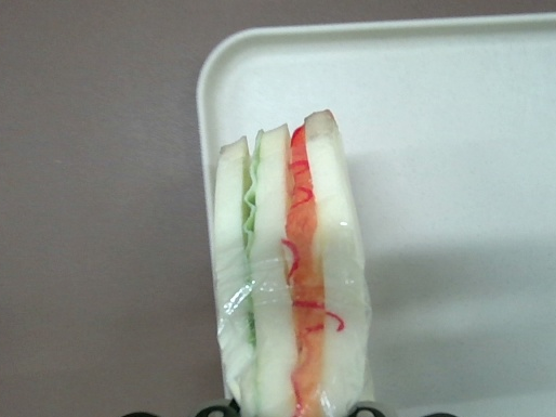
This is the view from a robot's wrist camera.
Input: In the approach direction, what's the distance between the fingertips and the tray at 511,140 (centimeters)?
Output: Approx. 8 cm
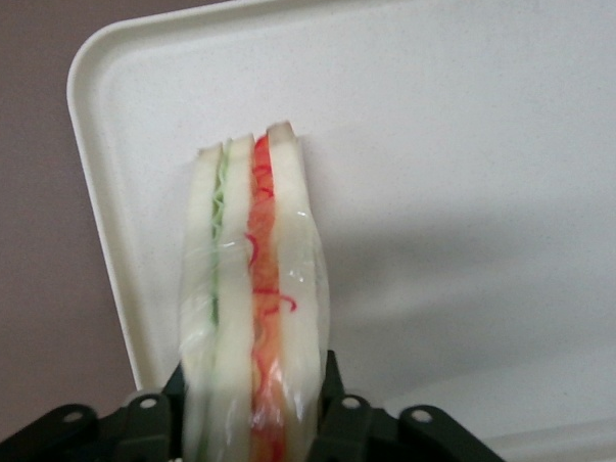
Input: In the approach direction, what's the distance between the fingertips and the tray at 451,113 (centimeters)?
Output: Approx. 5 cm
